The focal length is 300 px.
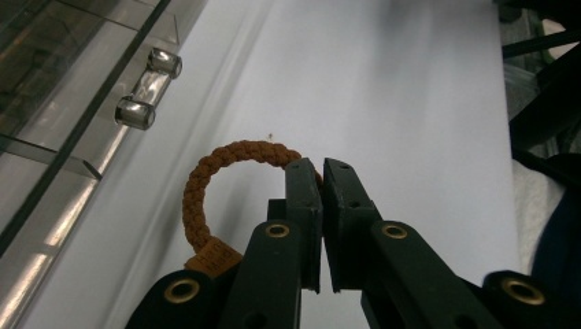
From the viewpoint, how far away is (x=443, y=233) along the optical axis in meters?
0.169

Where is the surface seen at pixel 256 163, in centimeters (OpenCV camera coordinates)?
(-1.8, 0.0, 16.2)

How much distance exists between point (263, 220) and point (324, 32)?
0.141 m

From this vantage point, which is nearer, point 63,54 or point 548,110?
point 63,54

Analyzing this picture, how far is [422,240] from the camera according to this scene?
6.8cm

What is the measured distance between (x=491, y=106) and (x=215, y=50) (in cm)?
19.9

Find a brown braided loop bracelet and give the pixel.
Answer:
(206, 170)

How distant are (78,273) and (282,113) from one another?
0.417 feet

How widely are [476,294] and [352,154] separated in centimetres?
12.3

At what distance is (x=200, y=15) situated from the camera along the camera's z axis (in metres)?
0.195

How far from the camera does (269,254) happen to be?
63 millimetres

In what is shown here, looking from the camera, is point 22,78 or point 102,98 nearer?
point 102,98

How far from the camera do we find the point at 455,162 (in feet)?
0.625

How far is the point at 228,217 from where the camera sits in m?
0.148

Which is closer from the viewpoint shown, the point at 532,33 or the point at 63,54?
the point at 63,54

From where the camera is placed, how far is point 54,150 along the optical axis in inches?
5.62

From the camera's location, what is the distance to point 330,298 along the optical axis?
143mm

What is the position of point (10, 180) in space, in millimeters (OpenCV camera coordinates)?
(-128, 7, 135)
